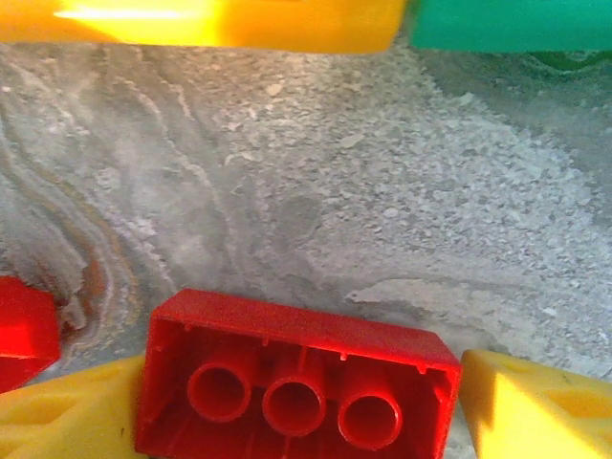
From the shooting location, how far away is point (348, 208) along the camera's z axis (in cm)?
9.5

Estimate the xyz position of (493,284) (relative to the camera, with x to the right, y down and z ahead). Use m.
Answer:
(0.048, 0.014, 0.095)

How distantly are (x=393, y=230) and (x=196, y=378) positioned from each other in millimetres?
58

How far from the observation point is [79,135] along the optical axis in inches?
3.75

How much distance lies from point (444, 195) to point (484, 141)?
16 mm

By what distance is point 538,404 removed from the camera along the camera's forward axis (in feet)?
0.212

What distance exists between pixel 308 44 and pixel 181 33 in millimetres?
22

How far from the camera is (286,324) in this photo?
0.084 metres

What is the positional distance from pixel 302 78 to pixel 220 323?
6.1 cm

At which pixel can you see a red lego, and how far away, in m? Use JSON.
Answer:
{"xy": [297, 378], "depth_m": 0.079}

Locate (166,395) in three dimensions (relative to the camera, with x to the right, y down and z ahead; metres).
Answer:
(-0.034, 0.040, 0.090)

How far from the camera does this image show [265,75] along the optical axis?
9.2cm

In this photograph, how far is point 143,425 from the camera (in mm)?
81

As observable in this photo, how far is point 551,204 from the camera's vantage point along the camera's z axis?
0.093 metres

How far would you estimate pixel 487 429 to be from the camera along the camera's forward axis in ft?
0.265
